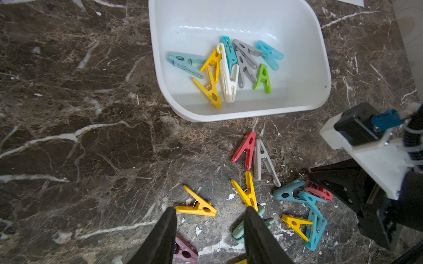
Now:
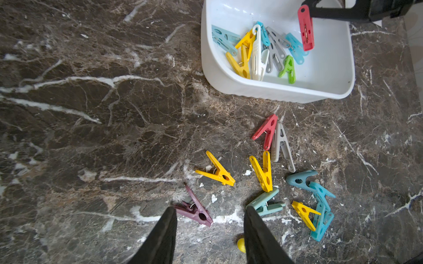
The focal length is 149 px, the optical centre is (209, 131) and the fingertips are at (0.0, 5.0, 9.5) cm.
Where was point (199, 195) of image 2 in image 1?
[182, 231]
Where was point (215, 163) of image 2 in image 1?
[194, 196]
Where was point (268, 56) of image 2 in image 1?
[238, 72]
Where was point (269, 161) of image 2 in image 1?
[252, 181]
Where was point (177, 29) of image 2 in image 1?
[137, 63]
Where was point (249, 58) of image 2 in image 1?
[217, 78]
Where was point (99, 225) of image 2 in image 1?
out of view
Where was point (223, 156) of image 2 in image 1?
[203, 186]
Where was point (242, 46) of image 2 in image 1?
[208, 67]
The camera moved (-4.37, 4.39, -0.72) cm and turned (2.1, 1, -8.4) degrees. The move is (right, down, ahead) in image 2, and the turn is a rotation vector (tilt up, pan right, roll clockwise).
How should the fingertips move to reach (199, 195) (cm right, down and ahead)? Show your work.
Match in image 1: (182, 231)
Lens distortion: small
Corrected for the turn = (182, 231) rotated by (-2.1, -1, 8.4) degrees = (163, 234)
Shift in y = 234 − 195 = 39 px
Pixels from centre = 234 − 131 = 103 px
Depth = (focal length × move down − pixels from centre × move ahead) / shift = (149 × 4.39 − 103 × (-0.72)) / 39 = (654.11 − (-74.16)) / 39 = 728.27 / 39 = 18.7 cm
Right of the camera ≈ -1.2 cm
Down from the camera ≈ 7.6 cm
From the fingertips = (right, down, depth) − fingertips = (-1.2, 7.6, 18.7) − (0.0, 5.0, 9.5) = (-1.2, 2.6, 9.2) cm
Between the fingers? no
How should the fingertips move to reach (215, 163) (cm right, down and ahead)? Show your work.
Match in image 1: (194, 196)
Lens distortion: small
Corrected for the turn = (194, 196) rotated by (-2.1, -1, 8.4) degrees = (181, 200)
Shift in y = 200 − 163 = 37 px
Pixels from centre = 200 − 131 = 69 px
Depth = (focal length × move down − pixels from centre × move ahead) / shift = (149 × 4.39 − 69 × (-0.72)) / 37 = (654.11 − (-49.68)) / 37 = 703.79 / 37 = 19.0 cm
Right of the camera ≈ 0.8 cm
Down from the camera ≈ 3.7 cm
From the fingertips = (right, down, depth) − fingertips = (0.8, 3.7, 19.0) − (0.0, 5.0, 9.5) = (0.8, -1.3, 9.5) cm
Between the fingers? no
